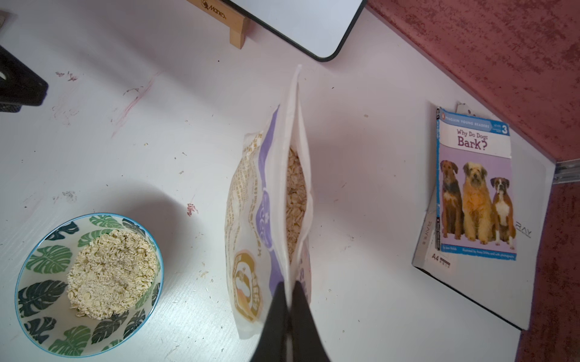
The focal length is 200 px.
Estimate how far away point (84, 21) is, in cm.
28.7
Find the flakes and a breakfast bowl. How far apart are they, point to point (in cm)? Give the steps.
Flakes: pixel (111, 273), depth ~ 21.3 cm
Breakfast bowl: pixel (47, 260), depth ~ 20.1 cm
Offset across the image ~ 5.7 cm
Depth offset = 21.3 - 20.1 = 1.2 cm
Total distance = sqrt(offset across the image**2 + depth offset**2) = sqrt(5.7**2 + 1.2**2) = 5.8 cm
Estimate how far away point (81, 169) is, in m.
0.257
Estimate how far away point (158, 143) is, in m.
0.281
